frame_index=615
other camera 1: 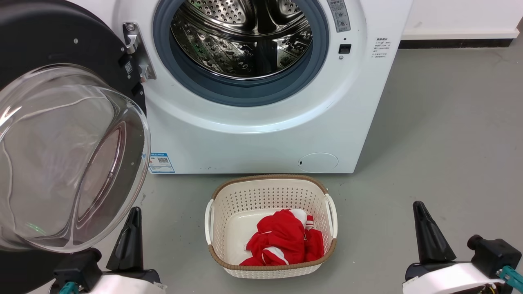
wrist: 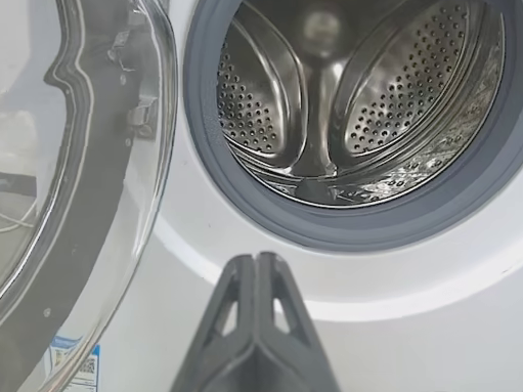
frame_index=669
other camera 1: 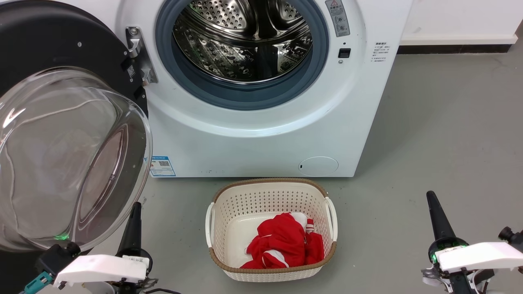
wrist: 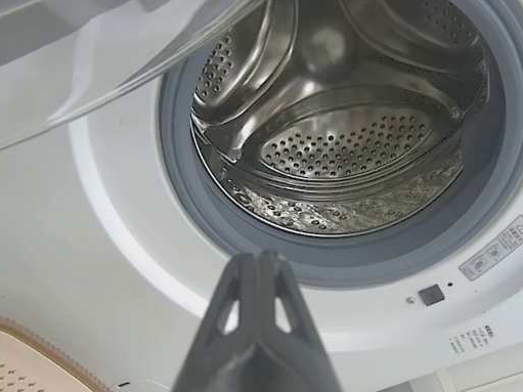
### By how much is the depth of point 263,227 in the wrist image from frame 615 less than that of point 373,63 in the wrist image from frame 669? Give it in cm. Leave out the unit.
27.4

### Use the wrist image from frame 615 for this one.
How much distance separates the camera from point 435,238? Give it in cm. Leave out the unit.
54.6

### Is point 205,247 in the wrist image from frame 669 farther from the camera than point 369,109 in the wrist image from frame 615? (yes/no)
no

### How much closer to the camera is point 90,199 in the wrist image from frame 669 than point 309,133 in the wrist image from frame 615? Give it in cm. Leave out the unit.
39.3

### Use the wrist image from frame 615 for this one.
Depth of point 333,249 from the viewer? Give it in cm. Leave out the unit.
55.0

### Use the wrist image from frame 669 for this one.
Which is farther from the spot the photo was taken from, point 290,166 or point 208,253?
point 290,166

